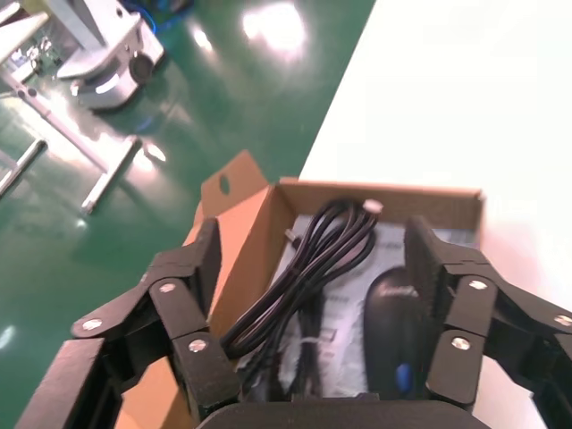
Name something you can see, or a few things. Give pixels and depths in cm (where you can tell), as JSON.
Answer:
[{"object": "box wall", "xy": [382, 192], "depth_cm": 33.3}, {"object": "mouse", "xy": [385, 309], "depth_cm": 27.6}, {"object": "cord", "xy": [309, 268]}]

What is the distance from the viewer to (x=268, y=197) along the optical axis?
37.3 centimetres

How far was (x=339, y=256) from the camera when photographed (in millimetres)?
327

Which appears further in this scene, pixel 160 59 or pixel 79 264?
pixel 160 59

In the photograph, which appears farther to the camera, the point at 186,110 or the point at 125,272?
the point at 186,110

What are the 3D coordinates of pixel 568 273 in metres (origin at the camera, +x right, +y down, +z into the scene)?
(0.198, 0.042, 0.268)

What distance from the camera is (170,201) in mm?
1841

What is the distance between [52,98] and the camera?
9.668 ft

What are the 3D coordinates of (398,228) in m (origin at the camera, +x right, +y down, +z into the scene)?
(0.102, 0.013, 0.353)

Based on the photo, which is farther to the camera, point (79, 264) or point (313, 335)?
point (79, 264)

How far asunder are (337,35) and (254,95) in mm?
587

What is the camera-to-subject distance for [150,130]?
2235 mm

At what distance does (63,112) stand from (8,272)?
132.8 cm

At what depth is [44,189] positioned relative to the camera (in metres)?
2.25

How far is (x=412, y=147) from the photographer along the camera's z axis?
395mm

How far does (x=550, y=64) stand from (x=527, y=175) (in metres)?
0.14

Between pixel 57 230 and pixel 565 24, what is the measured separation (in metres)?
2.16

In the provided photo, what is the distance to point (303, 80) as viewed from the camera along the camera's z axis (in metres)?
2.05
